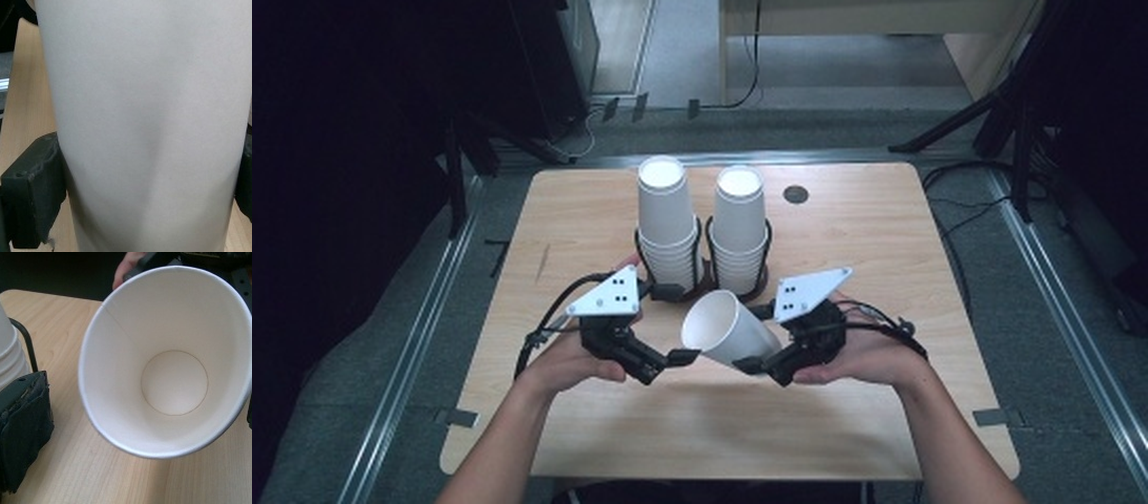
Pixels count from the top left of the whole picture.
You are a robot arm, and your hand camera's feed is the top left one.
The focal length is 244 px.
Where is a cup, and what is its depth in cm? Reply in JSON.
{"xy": [148, 112], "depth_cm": 5.9}
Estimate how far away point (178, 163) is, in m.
0.065
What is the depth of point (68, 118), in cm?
6.9
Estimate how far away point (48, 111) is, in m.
0.303
